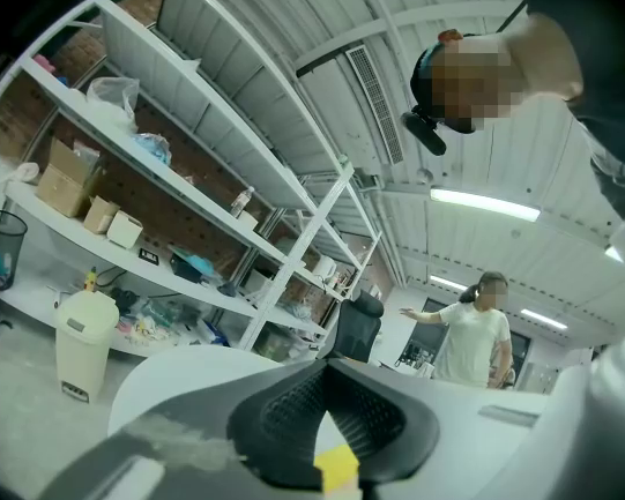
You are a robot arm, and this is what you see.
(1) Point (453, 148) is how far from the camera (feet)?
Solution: 4.5
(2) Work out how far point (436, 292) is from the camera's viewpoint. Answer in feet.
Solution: 13.2
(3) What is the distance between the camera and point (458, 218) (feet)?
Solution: 6.7
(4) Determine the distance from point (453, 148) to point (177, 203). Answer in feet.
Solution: 8.3
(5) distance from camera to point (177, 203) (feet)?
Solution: 3.6
